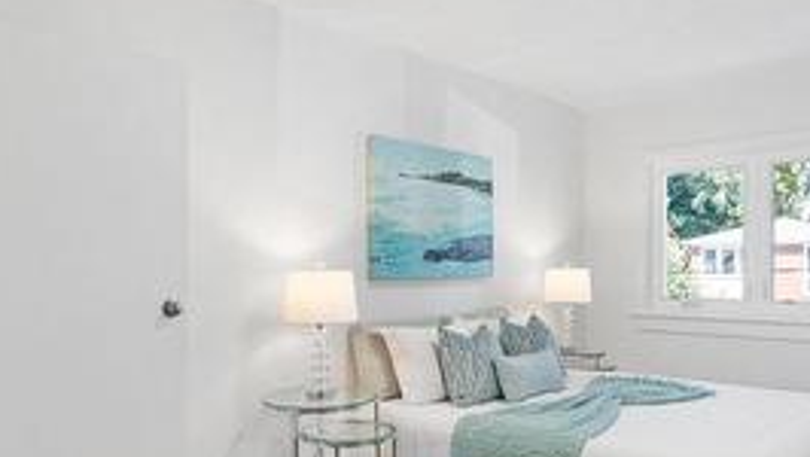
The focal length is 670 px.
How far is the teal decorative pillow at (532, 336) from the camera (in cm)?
380.5
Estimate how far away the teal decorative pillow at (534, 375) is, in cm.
347.1
